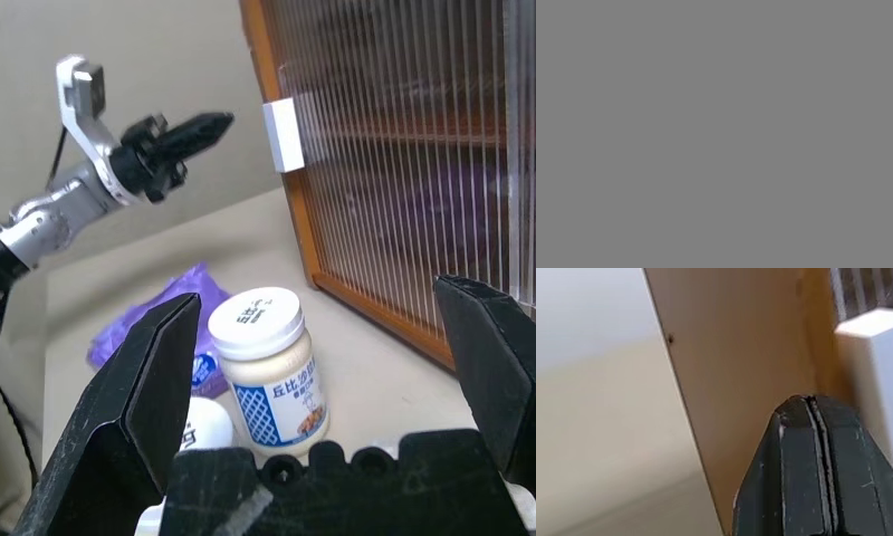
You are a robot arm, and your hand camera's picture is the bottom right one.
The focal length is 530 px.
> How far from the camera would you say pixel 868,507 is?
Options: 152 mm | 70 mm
70 mm
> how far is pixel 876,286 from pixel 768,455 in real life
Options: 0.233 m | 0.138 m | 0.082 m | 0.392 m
0.082 m
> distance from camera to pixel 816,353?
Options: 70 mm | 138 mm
138 mm
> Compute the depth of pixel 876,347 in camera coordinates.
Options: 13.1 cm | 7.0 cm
13.1 cm
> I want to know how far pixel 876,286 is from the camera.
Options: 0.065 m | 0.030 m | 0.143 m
0.143 m
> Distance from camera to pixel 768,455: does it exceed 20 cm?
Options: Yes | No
No
